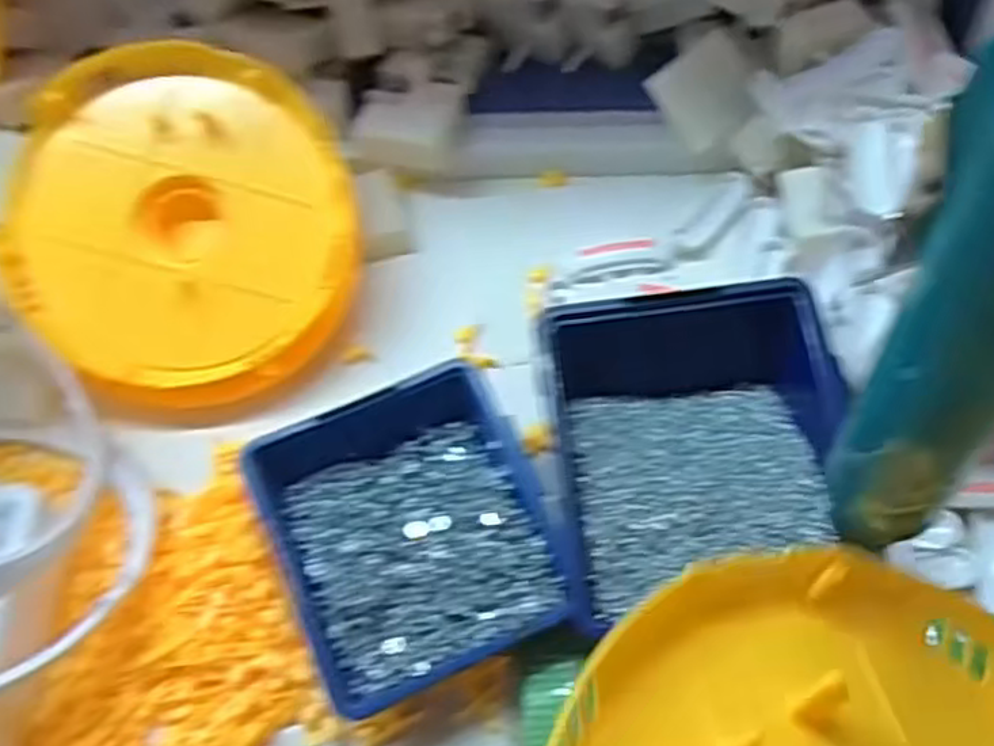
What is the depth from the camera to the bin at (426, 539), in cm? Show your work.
Edges: (356, 399), (465, 669)
True size parallel to the image plane: about 13.8 cm
Apparent size = sqrt((465 - 356)^2 + (669 - 399)^2) = 291 px
Focal length: about 900 px
Distance from the camera = focal length * true size / apparent size = 900 * 13.8 / 291 = 42.7 cm
